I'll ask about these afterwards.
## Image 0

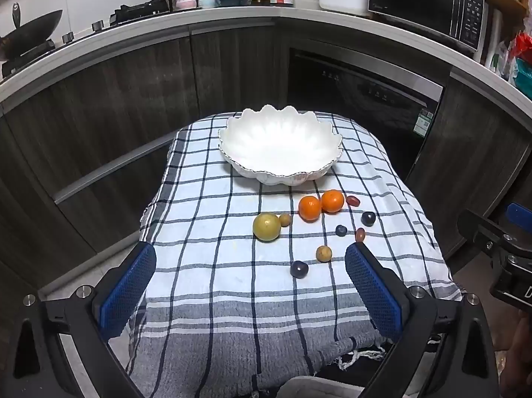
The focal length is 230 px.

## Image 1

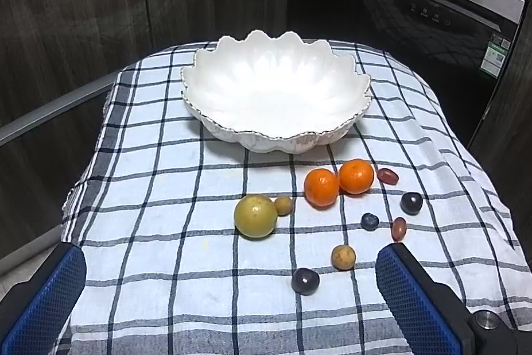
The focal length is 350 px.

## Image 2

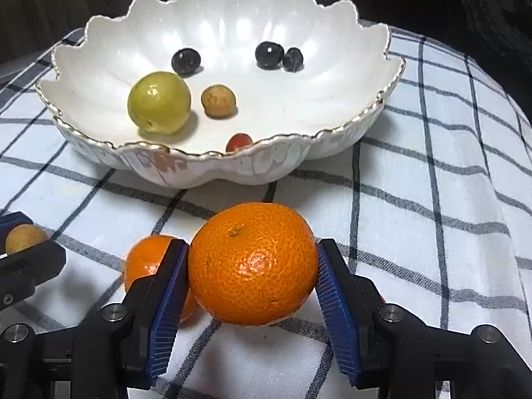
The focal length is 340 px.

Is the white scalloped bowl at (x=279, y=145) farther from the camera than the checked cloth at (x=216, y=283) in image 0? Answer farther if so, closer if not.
Farther.

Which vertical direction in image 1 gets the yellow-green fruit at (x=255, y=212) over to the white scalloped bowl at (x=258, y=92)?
Up.

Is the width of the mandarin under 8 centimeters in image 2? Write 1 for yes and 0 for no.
1

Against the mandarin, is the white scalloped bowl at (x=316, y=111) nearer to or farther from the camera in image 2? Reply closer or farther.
Farther.

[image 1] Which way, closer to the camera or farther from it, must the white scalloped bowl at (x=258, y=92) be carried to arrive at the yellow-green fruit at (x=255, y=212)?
Closer.

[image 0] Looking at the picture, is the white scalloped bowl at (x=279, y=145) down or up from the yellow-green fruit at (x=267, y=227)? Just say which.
Up.

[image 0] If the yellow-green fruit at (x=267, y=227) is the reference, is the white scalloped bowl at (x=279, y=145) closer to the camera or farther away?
Farther.

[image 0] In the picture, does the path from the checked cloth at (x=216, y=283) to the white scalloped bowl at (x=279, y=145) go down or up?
Up.

